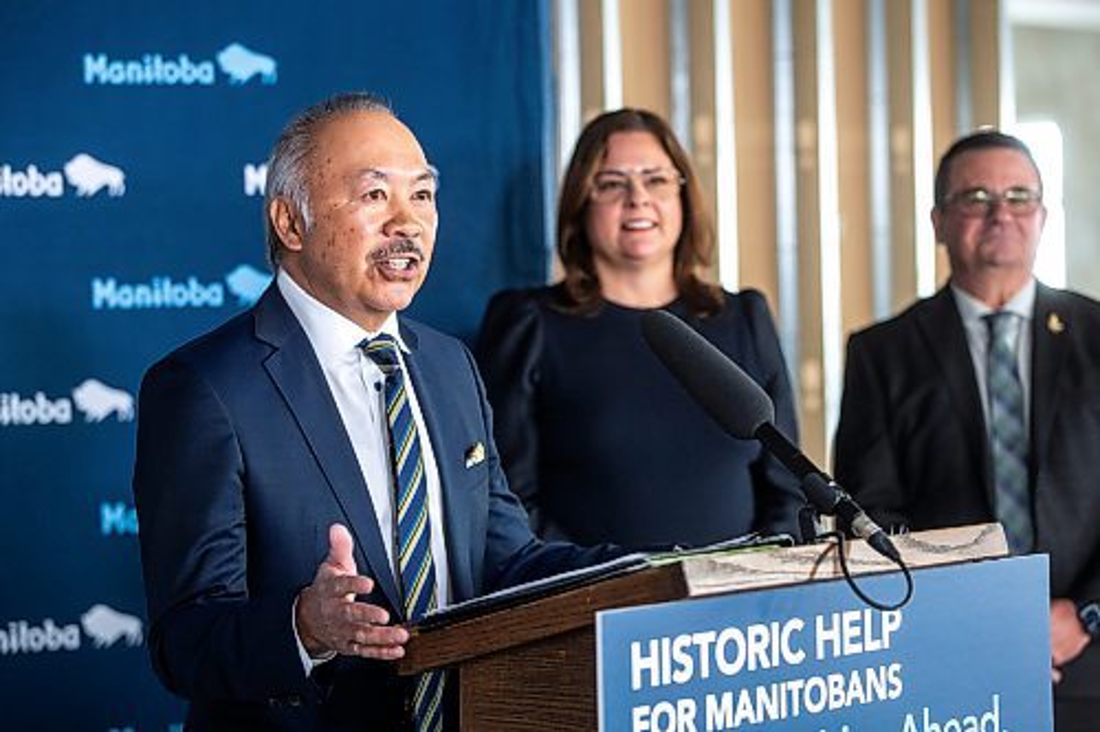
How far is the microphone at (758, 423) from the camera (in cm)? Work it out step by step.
Edge pixels: (647, 313), (896, 562)
Physical size across the view ≈ 40.1 cm
Size in pixels = √((896 - 647)² + (562 - 313)²) = 352 px
Focal length ≈ 3220 px
Distance = focal length · physical size / size in pixels = 3220 · 40.1 / 352 = 366.8 cm
